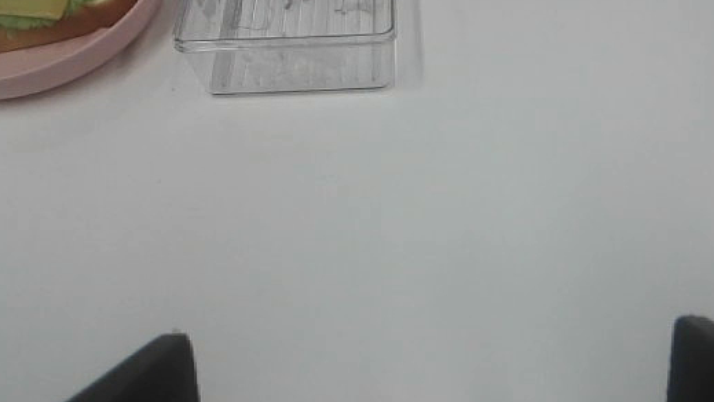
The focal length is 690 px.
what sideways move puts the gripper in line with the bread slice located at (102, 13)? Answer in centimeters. left 21.0
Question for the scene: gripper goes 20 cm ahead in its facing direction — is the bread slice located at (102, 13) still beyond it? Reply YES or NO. YES
